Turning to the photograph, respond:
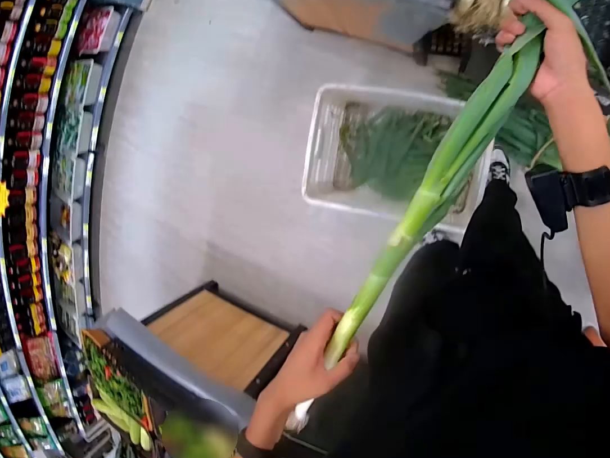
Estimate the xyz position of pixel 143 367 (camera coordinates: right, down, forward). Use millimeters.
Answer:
(-604, 472, 1073)

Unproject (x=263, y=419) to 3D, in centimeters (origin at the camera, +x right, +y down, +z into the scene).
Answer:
(-6.4, 23.1, 38.4)

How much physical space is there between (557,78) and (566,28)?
52 millimetres

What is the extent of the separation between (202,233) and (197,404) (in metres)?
1.023

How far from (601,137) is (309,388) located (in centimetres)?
41.9

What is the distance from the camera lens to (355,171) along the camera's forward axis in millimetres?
1513

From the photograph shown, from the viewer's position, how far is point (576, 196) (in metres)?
0.263

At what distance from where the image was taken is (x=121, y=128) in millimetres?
2022

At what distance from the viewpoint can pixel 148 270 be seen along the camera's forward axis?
2076 mm

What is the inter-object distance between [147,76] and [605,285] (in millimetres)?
2310

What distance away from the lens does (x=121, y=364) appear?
3.520ft

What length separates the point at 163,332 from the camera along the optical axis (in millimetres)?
1356

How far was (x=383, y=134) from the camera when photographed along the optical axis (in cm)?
143.8

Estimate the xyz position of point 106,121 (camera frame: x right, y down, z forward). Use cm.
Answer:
(-142.4, -71.9, 204.7)

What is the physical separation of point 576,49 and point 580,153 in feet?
0.341

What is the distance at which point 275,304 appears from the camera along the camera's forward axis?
1.634 meters

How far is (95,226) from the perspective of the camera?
2252 mm
